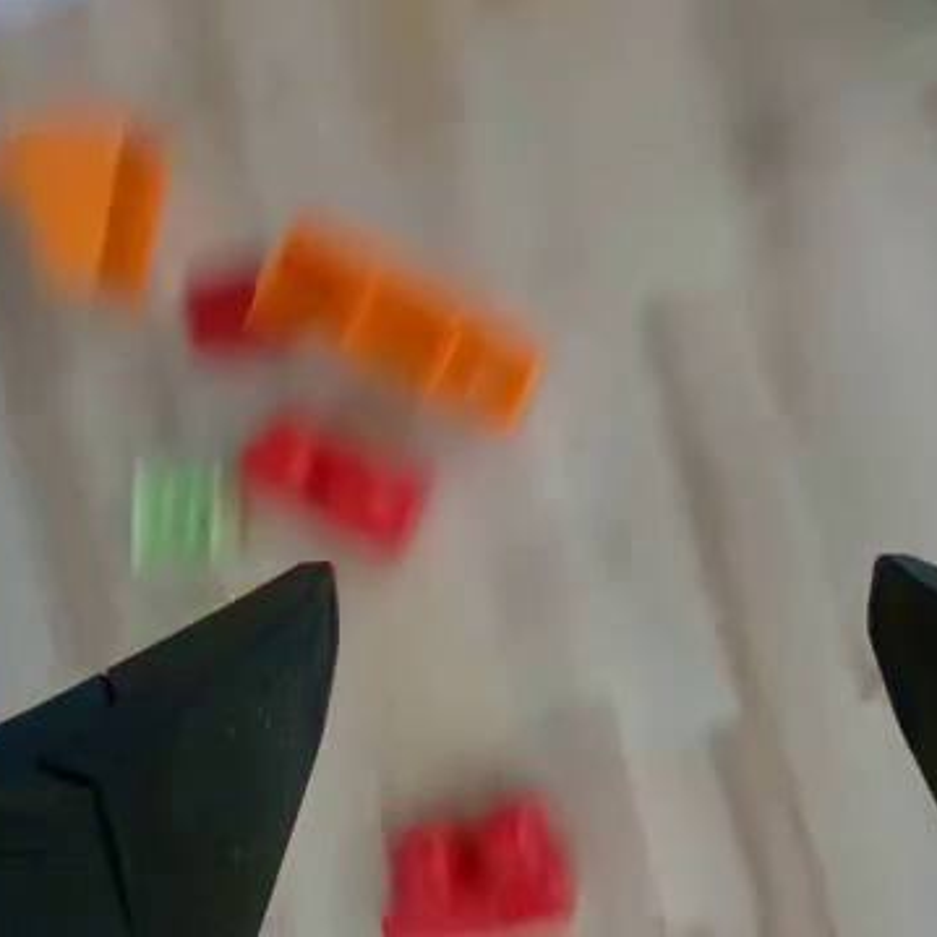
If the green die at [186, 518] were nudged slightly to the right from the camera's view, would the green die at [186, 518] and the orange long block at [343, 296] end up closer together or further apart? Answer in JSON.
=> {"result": "closer together"}
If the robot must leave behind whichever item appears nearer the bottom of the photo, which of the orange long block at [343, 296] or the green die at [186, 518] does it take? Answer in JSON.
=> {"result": "the orange long block"}
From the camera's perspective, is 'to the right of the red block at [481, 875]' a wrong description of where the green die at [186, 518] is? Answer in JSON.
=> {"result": "yes"}
